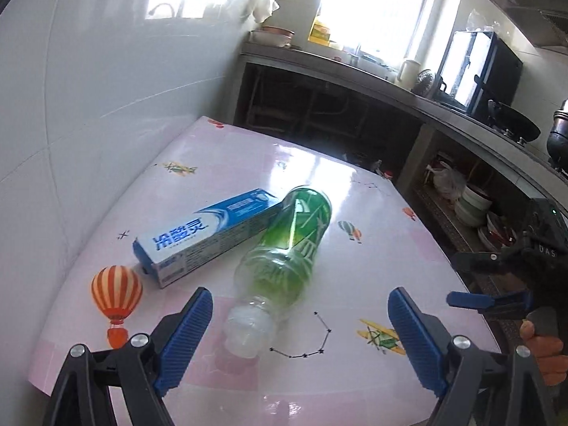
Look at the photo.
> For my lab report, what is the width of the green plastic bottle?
Approximately 0.059m
